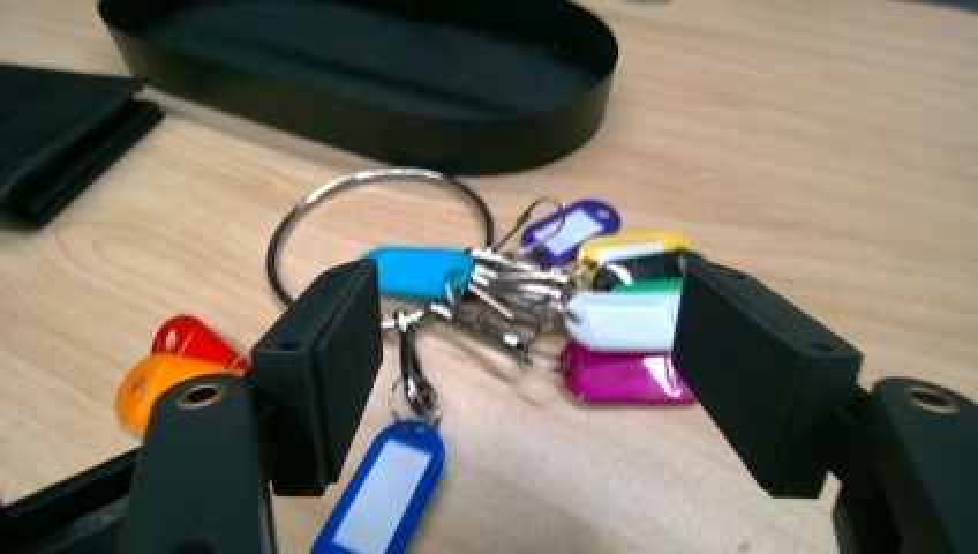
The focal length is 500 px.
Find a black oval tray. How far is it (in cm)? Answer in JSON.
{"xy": [381, 70], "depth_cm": 28.7}
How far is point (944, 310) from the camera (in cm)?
18.0
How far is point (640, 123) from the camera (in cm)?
25.9
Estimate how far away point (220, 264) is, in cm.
18.5
